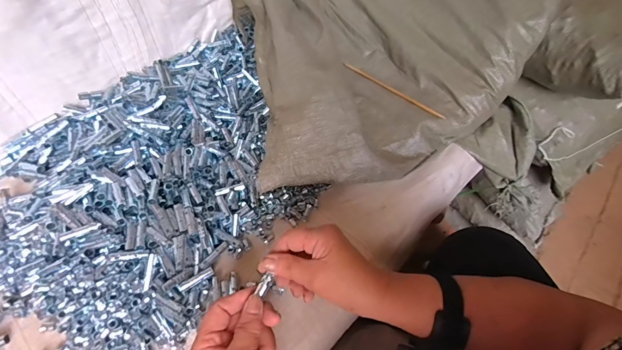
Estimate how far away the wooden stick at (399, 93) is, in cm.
58.9
